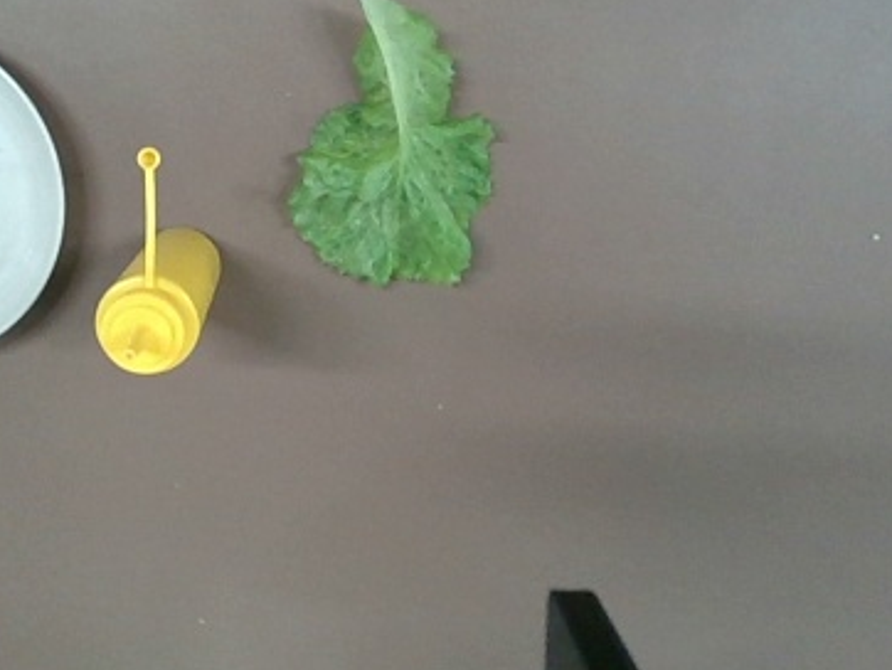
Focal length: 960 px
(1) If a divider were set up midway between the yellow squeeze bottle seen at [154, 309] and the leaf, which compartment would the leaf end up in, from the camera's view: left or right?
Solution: Right
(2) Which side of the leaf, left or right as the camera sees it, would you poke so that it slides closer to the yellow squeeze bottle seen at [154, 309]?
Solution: Right
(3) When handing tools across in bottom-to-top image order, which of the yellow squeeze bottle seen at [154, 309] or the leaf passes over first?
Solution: The yellow squeeze bottle
